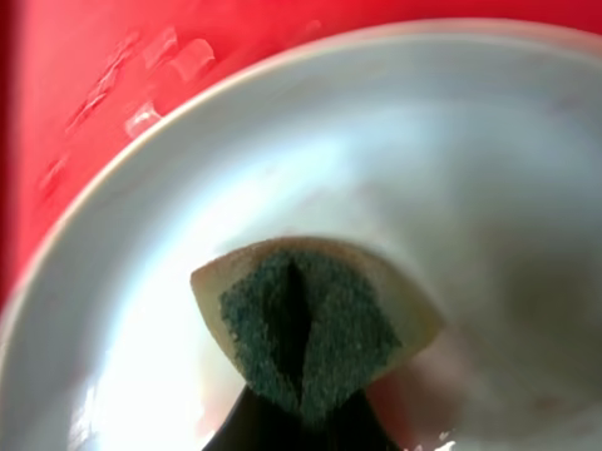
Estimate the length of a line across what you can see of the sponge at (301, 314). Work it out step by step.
True span ≈ 3.9 cm
Endpoints: (236, 367), (376, 255)
Span in pixels = √((376 - 236)² + (367 - 255)²) = 179 px
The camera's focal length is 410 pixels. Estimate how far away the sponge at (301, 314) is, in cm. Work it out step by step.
Distance = focal length · true span / span in pixels = 410 · 3.9 / 179 = 8.9 cm
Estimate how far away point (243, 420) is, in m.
0.064
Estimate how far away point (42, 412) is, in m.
0.091
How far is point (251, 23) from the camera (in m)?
0.090
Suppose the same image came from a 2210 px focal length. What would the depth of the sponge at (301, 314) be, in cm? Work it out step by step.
Distance = focal length · true span / span in pixels = 2210 · 3.9 / 179 = 48.2 cm
